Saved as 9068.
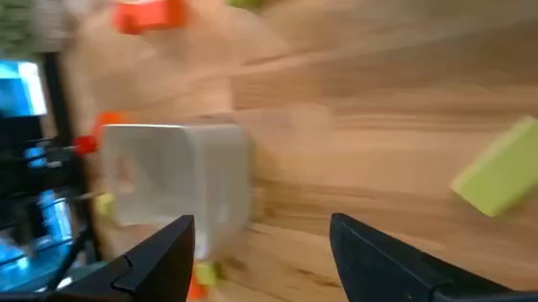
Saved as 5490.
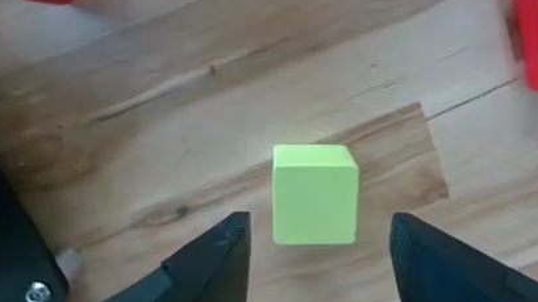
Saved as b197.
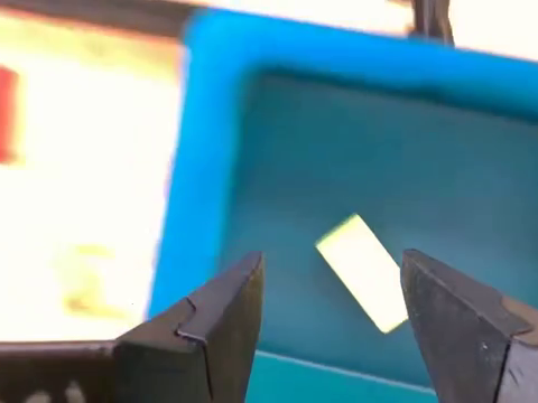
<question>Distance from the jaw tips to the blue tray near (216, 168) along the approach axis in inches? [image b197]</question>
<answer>About 4.1 in along the axis.</answer>
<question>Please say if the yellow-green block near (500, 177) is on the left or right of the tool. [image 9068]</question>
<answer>right</answer>
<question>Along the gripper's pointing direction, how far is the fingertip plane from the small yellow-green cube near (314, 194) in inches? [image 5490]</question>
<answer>Approx. 1.0 in.</answer>
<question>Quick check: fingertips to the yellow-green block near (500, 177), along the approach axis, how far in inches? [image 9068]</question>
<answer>Roughly 3.7 in.</answer>
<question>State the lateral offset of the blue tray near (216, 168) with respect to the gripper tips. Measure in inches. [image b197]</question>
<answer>2.3 in to the left.</answer>
